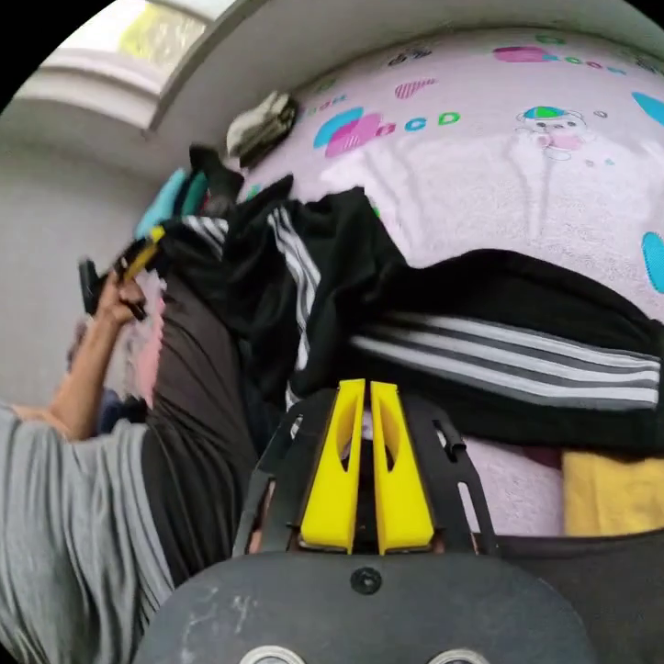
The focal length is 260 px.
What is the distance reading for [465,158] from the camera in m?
0.289

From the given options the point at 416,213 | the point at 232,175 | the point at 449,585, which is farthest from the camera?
the point at 232,175

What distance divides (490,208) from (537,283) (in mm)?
133

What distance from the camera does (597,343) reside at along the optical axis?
139 mm

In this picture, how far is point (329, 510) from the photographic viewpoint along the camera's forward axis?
0.056 m

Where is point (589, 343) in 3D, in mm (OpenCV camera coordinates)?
(208, -1, 143)

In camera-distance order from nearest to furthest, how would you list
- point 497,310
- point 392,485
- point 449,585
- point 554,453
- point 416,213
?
point 449,585, point 392,485, point 554,453, point 497,310, point 416,213

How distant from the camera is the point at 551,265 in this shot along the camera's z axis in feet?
0.589

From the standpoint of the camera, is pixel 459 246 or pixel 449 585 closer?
pixel 449 585

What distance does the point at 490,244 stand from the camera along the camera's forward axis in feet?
0.787

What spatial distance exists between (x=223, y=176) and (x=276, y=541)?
88.6 cm

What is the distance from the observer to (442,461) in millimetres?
68

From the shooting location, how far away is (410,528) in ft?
0.161

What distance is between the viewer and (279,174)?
582 millimetres

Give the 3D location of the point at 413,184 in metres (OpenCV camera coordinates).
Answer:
(0.108, -0.215, 0.329)

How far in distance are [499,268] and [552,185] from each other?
0.509 feet

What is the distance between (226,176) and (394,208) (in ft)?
2.020

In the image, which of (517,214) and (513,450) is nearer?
(513,450)

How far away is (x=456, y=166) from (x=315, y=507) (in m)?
0.406

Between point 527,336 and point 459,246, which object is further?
point 459,246

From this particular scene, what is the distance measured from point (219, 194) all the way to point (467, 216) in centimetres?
69.9

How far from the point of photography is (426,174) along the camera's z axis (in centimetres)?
32.1

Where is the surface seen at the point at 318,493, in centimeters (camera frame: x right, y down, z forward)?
(-0.5, 4.4, 6.1)
